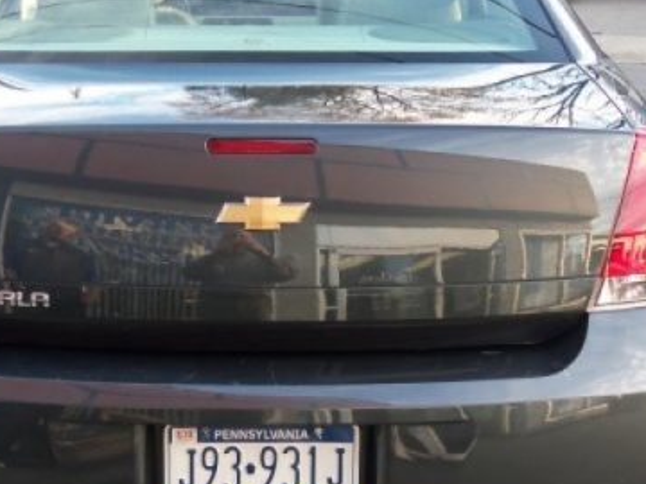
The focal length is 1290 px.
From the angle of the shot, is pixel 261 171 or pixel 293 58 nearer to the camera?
pixel 261 171

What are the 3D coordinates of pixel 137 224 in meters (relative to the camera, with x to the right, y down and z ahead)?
(-0.34, -0.03, 2.32)

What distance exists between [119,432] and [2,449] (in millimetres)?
220

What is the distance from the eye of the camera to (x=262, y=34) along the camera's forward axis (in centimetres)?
307

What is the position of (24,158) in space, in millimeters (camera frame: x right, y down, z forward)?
(-551, -154, 2339)

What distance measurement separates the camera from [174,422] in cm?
231

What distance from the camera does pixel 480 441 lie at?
236cm

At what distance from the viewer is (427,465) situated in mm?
2362

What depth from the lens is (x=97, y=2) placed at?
3229 millimetres

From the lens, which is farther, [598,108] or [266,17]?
[266,17]

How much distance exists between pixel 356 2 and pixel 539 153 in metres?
1.02

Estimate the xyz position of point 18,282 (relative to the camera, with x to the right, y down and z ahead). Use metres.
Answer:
(-0.56, 0.07, 2.33)

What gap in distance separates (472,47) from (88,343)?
1.20 metres

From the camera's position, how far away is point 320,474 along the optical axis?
236 cm

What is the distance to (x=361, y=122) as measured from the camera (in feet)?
7.98

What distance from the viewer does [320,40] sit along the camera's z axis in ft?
9.94

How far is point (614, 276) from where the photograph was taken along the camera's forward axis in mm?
2484

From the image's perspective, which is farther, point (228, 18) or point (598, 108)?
point (228, 18)

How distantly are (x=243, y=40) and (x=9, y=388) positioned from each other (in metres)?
1.09

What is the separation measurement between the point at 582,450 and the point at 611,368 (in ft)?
0.53

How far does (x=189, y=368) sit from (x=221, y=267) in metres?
0.20
